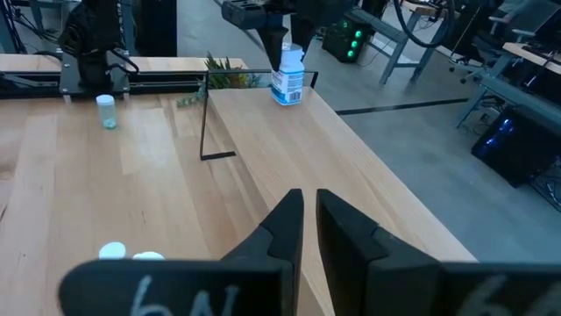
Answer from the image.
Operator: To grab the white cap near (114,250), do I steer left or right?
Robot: Left, judging by the image.
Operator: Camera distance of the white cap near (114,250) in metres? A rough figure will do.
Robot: Looks like 0.31m.
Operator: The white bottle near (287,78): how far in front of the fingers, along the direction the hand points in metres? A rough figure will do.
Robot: Looks like 0.34m.
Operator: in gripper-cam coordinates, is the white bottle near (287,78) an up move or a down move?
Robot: Looks like up.
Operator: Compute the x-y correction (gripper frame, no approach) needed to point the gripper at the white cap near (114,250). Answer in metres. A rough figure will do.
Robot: Move 0.19m to the left and 0.15m down.
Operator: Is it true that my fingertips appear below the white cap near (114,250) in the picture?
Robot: No.
